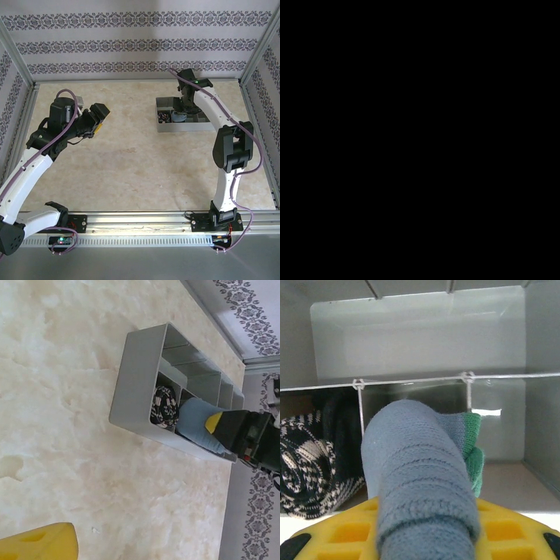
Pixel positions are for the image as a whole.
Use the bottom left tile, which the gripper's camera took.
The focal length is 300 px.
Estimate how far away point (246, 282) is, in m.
0.634
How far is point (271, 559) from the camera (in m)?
0.753
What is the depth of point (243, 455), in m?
0.384
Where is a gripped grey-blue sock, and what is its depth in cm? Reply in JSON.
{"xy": [194, 426], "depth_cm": 45.3}
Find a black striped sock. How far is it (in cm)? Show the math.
Position in the image: (164, 405)
Endpoints: (162, 427), (169, 385)
Span in the image = sqrt((169 - 162)**2 + (427 - 385)**2) = 43 px
Actual span ~ 6.4 cm
Depth = focal length * actual span / span in the image = 300 * 6.4 / 43 = 44.7 cm
